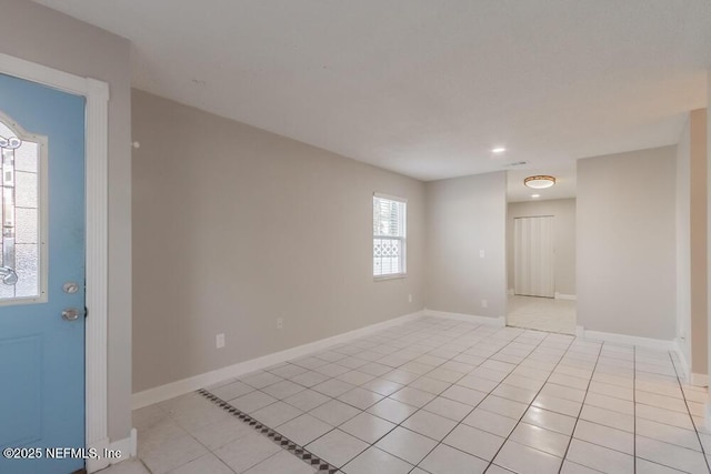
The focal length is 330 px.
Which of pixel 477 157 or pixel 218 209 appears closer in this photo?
pixel 218 209

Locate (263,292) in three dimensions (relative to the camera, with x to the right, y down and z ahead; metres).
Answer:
(-0.97, 0.59, 3.50)

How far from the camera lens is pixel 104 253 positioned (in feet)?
6.33

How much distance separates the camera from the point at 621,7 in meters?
1.71

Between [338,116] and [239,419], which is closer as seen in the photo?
[239,419]

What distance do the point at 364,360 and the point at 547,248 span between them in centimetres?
669

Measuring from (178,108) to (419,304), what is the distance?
4713mm

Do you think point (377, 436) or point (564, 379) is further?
point (564, 379)

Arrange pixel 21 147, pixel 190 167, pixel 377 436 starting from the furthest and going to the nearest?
1. pixel 190 167
2. pixel 377 436
3. pixel 21 147

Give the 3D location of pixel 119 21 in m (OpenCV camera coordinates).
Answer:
(-1.33, -1.21, 1.87)

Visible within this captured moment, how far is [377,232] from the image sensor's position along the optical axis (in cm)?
517

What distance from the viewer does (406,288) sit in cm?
564

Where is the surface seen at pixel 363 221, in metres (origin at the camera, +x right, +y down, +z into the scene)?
(0.12, -0.23, 4.85)

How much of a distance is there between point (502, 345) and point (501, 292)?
1250 millimetres

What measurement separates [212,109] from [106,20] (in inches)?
46.8

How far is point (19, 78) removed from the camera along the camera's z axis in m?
1.68

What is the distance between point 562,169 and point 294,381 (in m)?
4.93

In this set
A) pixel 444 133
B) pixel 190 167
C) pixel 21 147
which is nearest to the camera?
pixel 21 147

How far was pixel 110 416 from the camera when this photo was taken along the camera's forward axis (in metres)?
1.93

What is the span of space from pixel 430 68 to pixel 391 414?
2.54 meters

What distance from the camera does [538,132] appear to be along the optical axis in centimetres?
357

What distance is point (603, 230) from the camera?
4.42m

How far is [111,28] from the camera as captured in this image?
193 cm
